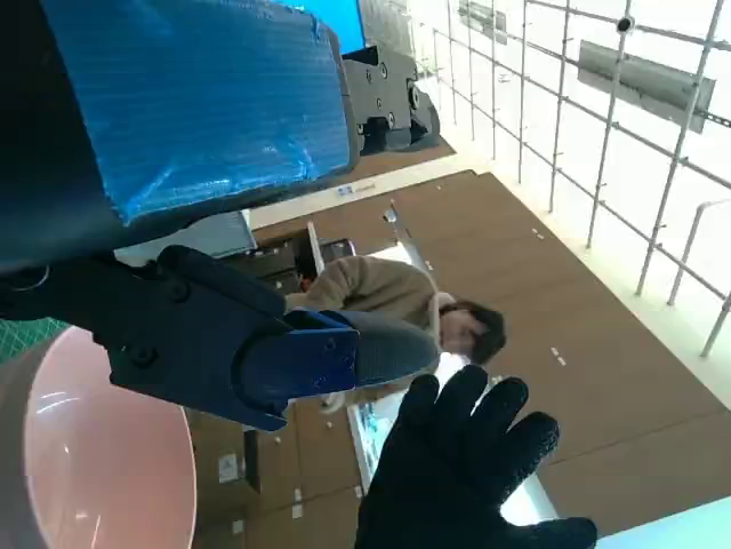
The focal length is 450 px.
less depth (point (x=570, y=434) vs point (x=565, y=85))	point (x=570, y=434)
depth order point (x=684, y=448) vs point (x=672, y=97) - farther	point (x=672, y=97)
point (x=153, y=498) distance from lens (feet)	1.2
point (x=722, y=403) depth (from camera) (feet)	6.7
